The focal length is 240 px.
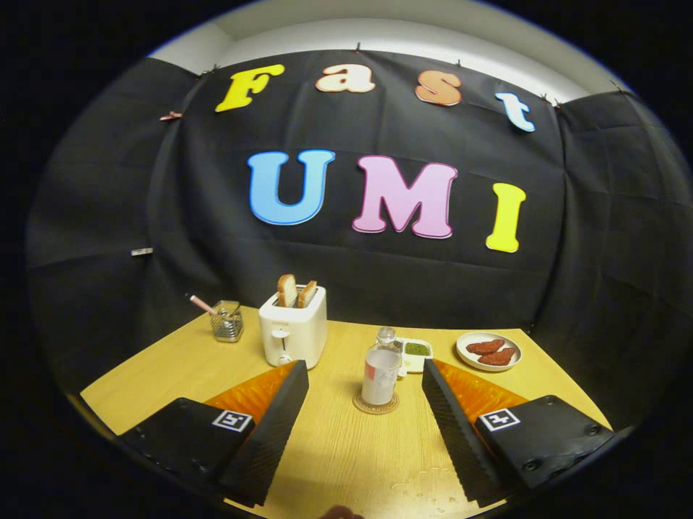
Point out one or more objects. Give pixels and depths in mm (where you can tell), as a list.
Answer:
- clear bottle (381,371)
- white toaster (293,333): 435 mm
- small glass (227,322)
- wooden table (343,447)
- round cork coaster (376,404): 353 mm

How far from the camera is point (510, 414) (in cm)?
5.5

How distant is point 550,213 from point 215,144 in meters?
1.454

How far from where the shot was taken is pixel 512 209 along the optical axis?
754mm

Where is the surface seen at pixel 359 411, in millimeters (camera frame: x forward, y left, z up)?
(339, -16, -310)

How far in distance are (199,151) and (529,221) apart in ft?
4.551

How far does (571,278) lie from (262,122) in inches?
59.13

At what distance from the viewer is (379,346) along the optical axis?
0.341m

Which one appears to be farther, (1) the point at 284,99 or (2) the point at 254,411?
(1) the point at 284,99

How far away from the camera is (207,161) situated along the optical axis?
722 millimetres

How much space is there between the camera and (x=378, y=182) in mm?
745

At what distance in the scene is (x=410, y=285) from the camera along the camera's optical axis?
0.801 metres

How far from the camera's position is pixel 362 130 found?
0.715 meters

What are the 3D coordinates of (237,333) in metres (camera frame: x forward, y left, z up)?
(0.546, 0.289, -0.216)

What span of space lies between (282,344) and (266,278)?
0.395 metres

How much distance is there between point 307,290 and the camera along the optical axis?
0.529m

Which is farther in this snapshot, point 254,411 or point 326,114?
point 326,114

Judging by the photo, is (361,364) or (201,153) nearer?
(361,364)
